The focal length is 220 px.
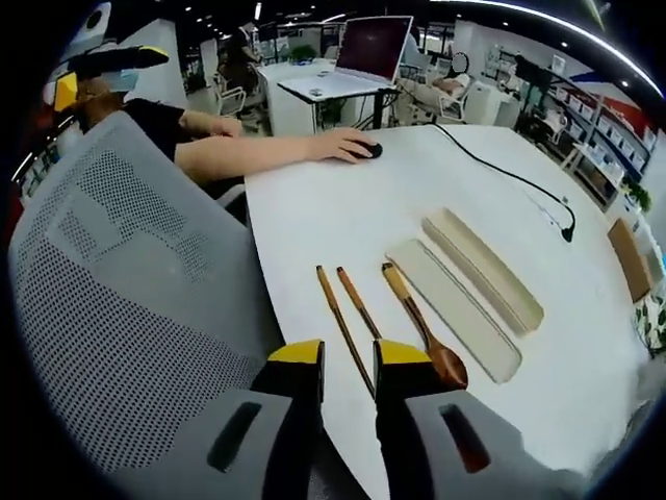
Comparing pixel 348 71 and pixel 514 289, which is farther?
pixel 348 71

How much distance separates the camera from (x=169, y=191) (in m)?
0.17

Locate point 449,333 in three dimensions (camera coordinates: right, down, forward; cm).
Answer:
(12.2, 10.6, 22.2)

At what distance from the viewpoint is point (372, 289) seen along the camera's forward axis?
0.860ft

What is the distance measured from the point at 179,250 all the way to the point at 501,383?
38.7cm

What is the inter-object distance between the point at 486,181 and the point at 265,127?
2.75m

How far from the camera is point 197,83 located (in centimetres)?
287.9

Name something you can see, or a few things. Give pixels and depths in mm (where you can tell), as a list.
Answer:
- grey mesh chair (125, 302)
- deeper tray (482, 268): 260 mm
- black cable (529, 183)
- laptop (359, 57): 546 mm
- black mouse (376, 150): 439 mm
- wooden spoon (424, 329): 222 mm

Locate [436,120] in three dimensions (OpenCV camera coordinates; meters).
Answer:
(1.074, -1.436, 2.118)

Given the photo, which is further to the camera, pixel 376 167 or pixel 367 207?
pixel 376 167

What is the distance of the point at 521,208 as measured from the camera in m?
0.37

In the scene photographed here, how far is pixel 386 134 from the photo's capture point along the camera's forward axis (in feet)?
1.78

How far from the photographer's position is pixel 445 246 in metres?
0.29

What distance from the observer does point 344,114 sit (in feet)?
6.95

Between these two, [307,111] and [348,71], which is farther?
[307,111]

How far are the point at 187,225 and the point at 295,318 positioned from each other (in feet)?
0.53

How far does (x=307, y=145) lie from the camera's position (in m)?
0.42

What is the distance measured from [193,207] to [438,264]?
0.32m
